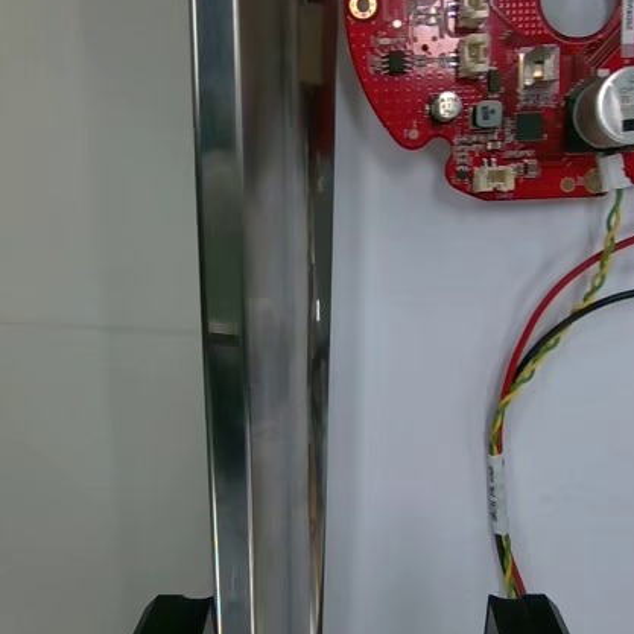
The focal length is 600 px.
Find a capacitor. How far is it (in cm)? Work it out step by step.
Location: (631, 104)
Edge pixels: (611, 75), (633, 145)
Span in pixels = √((633 - 611)² + (145 - 75)²) = 73 px
True span ≈ 1.6 cm
Distance from the camera = focal length · true span / span in pixels = 600 · 1.6 / 73 = 13.2 cm
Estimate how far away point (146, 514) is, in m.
0.194
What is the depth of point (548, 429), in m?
0.165
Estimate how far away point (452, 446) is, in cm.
17.1
